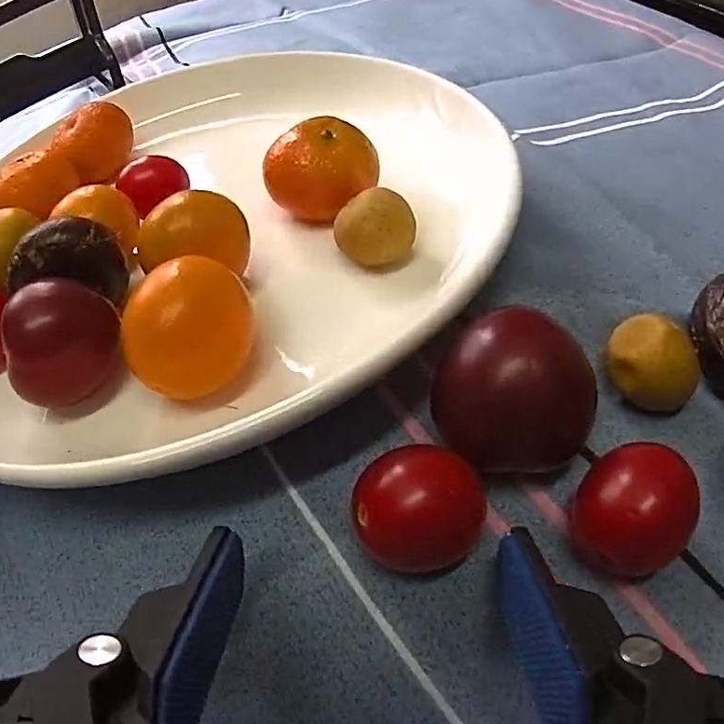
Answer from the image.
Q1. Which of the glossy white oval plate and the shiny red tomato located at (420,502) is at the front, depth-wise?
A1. the shiny red tomato

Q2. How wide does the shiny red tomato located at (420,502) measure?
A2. ~1.2 in

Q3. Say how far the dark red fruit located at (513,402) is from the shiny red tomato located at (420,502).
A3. ~1.2 in

